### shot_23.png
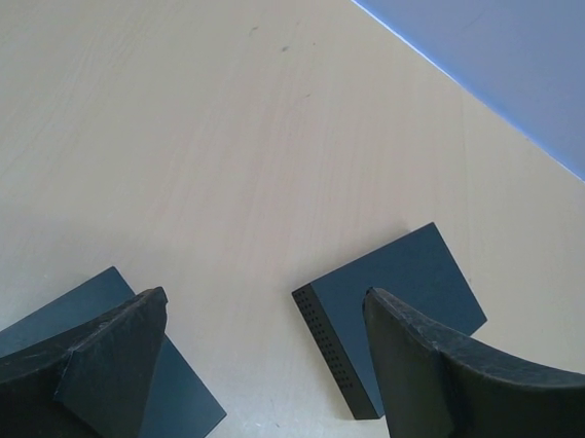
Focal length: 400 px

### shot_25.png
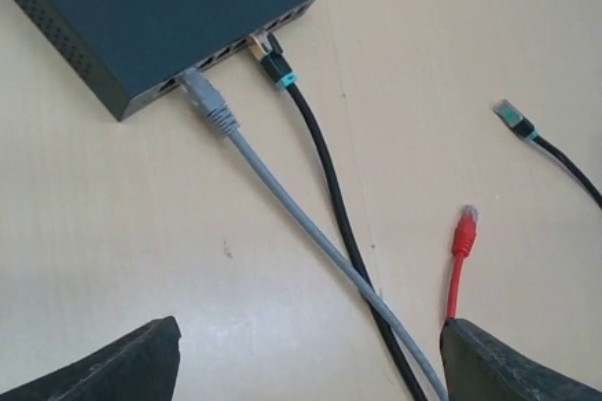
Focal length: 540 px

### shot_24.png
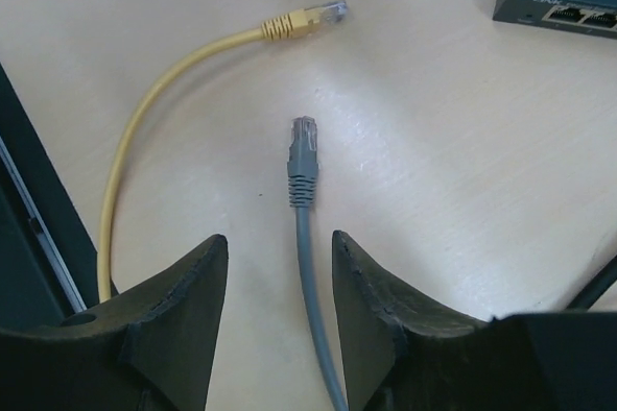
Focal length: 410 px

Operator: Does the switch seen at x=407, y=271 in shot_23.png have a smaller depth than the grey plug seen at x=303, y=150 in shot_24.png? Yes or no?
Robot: No
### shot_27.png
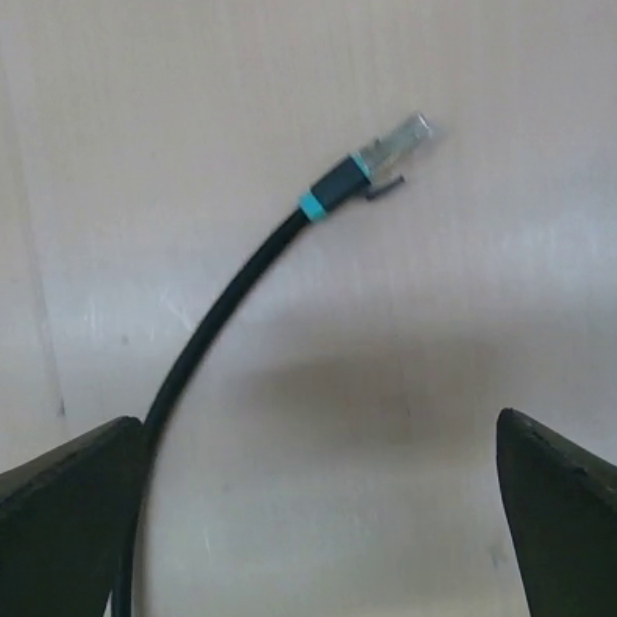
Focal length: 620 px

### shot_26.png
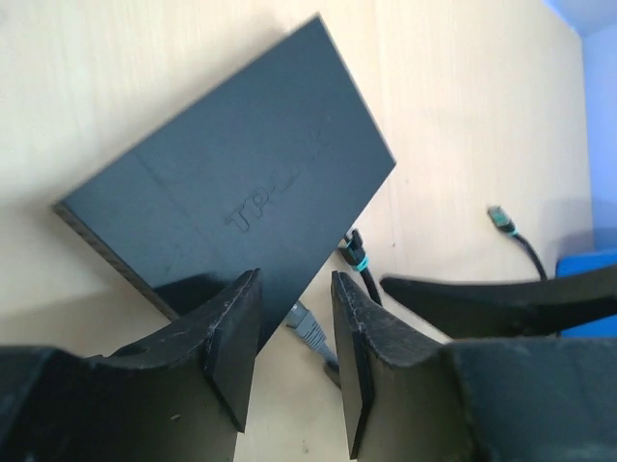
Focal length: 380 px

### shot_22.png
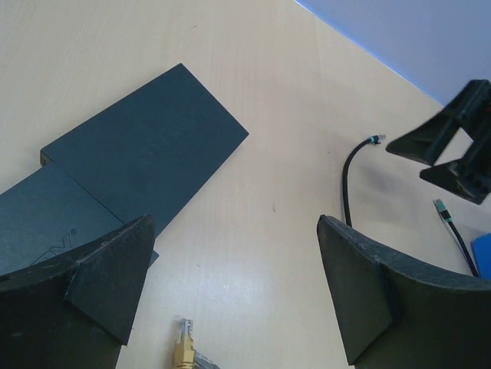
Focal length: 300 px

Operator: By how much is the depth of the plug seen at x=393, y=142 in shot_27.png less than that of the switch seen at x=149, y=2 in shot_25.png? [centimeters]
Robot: 7.5 centimetres
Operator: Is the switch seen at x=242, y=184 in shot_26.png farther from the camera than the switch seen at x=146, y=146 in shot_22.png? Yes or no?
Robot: No
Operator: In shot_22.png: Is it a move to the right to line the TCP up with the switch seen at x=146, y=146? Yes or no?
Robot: No
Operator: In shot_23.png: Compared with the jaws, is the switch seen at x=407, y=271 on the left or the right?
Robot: Right
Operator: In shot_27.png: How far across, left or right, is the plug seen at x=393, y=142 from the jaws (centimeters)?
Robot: Right: 2.2 centimetres
